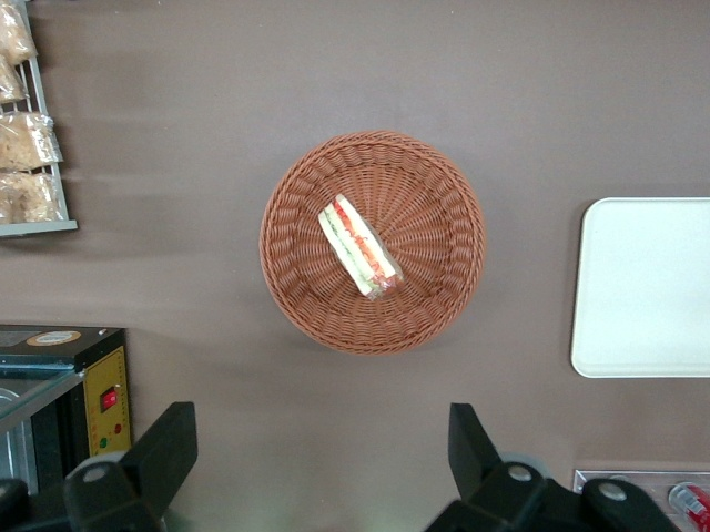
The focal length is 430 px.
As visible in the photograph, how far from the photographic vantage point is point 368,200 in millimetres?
581

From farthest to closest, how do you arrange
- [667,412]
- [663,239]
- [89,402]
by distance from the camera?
1. [667,412]
2. [663,239]
3. [89,402]

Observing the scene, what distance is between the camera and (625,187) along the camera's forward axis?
1.963 ft

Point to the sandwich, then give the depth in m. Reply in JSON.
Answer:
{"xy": [359, 247], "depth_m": 0.518}

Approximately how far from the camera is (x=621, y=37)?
0.565 meters

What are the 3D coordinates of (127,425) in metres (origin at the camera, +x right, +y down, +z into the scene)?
(-0.348, 0.231, 0.644)

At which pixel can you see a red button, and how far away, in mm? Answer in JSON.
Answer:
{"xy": [105, 399], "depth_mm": 589}

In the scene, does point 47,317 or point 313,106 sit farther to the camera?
point 47,317

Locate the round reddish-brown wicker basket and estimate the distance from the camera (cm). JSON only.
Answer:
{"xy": [444, 211], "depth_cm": 58.8}

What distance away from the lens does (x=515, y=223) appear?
0.608 metres

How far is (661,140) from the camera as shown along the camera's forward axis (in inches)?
23.11

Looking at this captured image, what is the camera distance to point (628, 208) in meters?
0.602

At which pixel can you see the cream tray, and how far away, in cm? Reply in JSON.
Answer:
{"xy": [643, 288], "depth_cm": 62.2}

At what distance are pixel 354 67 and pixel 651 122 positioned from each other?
1.350 ft

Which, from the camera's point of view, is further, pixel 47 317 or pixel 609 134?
pixel 47 317

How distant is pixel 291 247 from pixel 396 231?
0.147 m

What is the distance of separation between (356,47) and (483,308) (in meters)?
0.402

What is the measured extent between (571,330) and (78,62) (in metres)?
0.785

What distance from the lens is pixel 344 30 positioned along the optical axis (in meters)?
0.565

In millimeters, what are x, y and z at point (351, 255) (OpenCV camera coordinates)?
(-8, -20, 519)

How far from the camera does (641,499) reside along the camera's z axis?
0.307 feet
